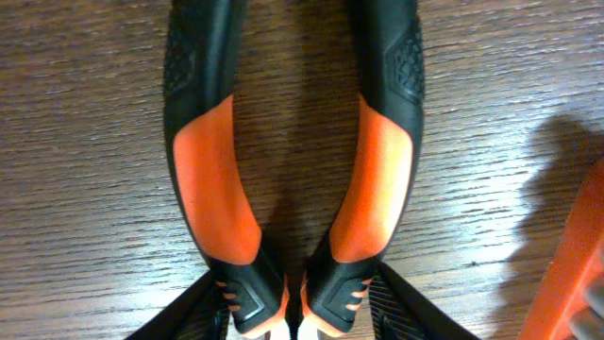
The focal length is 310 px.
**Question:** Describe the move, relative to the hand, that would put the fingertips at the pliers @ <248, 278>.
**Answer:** Shift 12 mm to the left, 17 mm up and 17 mm back.

